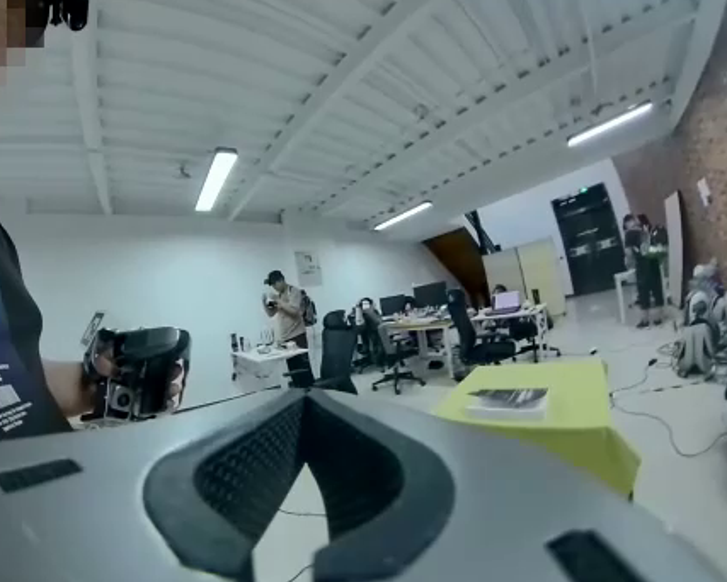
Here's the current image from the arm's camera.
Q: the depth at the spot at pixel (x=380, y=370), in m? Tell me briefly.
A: Looks like 4.39 meters.
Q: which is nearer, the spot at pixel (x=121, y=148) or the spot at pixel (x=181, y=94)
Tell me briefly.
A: Closer: the spot at pixel (x=181, y=94)
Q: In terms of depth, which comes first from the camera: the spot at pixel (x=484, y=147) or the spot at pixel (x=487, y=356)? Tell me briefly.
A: The spot at pixel (x=487, y=356) is nearer.
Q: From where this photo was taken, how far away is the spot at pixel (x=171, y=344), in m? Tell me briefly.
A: Approximately 0.22 meters.
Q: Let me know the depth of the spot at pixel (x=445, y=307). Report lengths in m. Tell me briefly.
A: The camera is 4.06 meters from the spot at pixel (x=445, y=307).
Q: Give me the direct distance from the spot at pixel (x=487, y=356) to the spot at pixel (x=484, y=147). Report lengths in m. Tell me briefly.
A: It comes to 2.77 meters.
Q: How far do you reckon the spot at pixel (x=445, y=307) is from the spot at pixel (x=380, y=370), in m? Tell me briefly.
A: 1.49 meters
